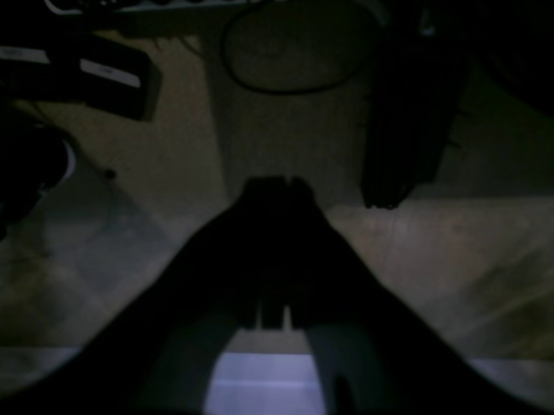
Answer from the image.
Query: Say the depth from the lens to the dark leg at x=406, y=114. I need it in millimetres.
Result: Roughly 594mm
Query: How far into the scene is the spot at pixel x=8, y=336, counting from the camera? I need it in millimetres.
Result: Roughly 1165mm
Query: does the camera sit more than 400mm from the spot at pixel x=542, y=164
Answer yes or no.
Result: Yes
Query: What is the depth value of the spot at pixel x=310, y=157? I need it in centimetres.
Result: Roughly 69.4cm
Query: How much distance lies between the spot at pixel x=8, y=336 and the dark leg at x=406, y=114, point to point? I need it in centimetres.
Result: Roughly 138.5cm
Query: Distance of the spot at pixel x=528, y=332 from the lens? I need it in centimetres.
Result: Roughly 99.6cm
